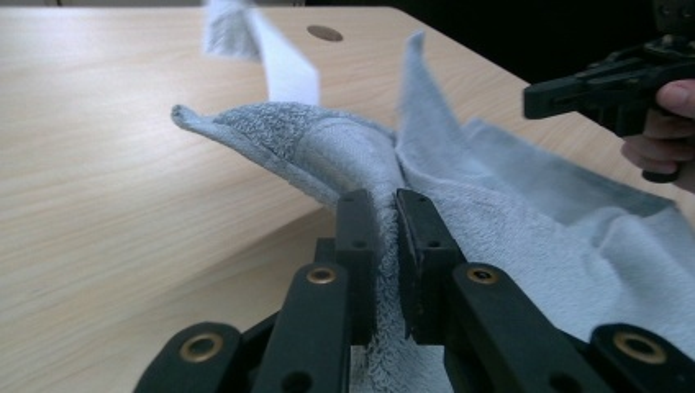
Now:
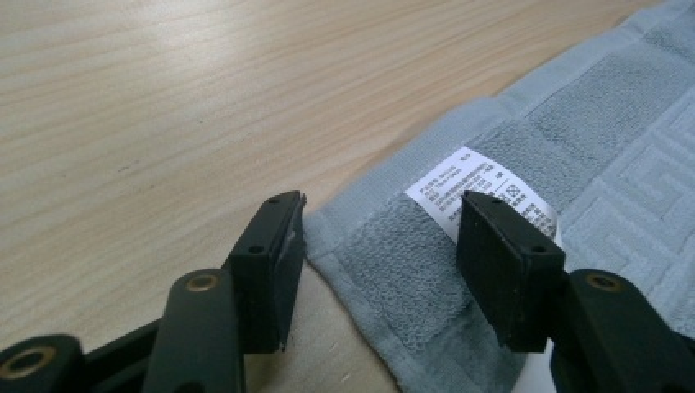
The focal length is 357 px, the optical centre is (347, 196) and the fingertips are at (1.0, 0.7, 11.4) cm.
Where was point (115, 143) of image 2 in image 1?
[32, 272]
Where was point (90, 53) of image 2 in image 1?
[29, 201]
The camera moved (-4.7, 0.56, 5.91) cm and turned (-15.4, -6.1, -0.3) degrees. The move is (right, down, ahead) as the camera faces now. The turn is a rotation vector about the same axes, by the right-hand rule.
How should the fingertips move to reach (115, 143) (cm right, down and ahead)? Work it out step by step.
Match in image 1: (32, 272)
Lens distortion: small, but the shift is too small to rely on once the turn is undone
Depth by eye ≈ 12.0 cm
Right of the camera = (x - centre x) * depth / focal length = (115 - 347) * 12.0 / 357 = -7.8 cm
Down from the camera = (y - centre y) * depth / focal length = (143 - 196) * 12.0 / 357 = -1.8 cm
Offset = (right, down, depth) - fingertips = (-7.8, -1.8, 12.0) - (1.0, 0.7, 11.4) = (-8.8, -2.5, 0.6) cm
Between the fingers? no
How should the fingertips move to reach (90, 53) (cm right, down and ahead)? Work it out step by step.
Match in image 1: (29, 201)
Lens distortion: small
Without the rotation = (29, 201) rotated by (15.4, 6.1, 0.3) degrees = (83, 105)
Shift in y = 105 - 53 = 52 px
Pixels from centre = 105 - 196 = -91 px
Depth = (focal length * move down - pixels from centre * move ahead) / shift = (357 * 0.56 - (-91) * 5.91) / 52 = (199.92 - (-537.81)) / 52 = 737.73 / 52 = 14.2 cm
Right of the camera = (x - centre x) * depth / focal length = (90 - 347) * 14.2 / 357 = -10.2 cm
Down from the camera = (y - centre y) * depth / focal length = (53 - 196) * 14.2 / 357 = -5.7 cm
Offset = (right, down, depth) - fingertips = (-10.2, -5.7, 14.2) - (1.0, 0.7, 11.4) = (-11.2, -6.4, 2.8) cm
Between the fingers? no
